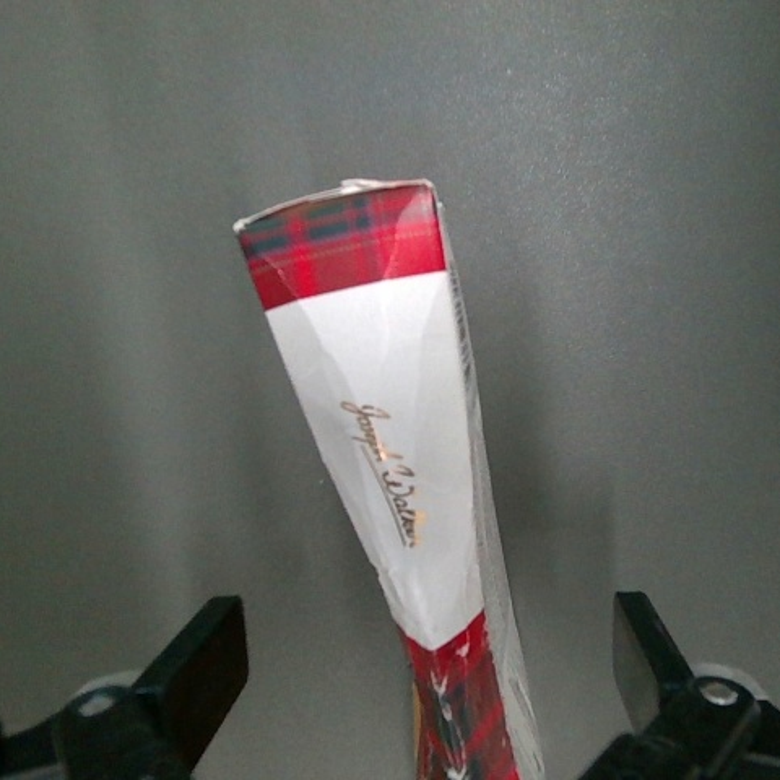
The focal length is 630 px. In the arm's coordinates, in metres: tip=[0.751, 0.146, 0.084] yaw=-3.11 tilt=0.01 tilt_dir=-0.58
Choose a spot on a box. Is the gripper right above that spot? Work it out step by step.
Box: at (394, 472)
Going straight down, the gripper lands at: (424, 600)
Error right in the picture ~ -0.003 m
Error up in the picture ~ 0.042 m
Picture right, in the arm's axes = (cos(yaw), sin(yaw)) = (cos(-3.11), sin(-3.11)) = (-1.000, -0.032)
Picture up, in the arm's axes = (-sin(yaw), cos(yaw)) = (0.032, -1.000)
Move = error right * picture right + error up * picture up = -0.003 * (-1.000, -0.032) + 0.042 * (0.032, -1.000) = (0.004, -0.042) m
Goal = tip + move = (0.751, 0.146) + (0.004, -0.042) = (0.755, 0.104) m
Length of the move = sqrt(0.004**2 + (-0.042)**2) = 0.042 m
Lined up (within 0.02 m)? 0.042 >= 0.02, so no
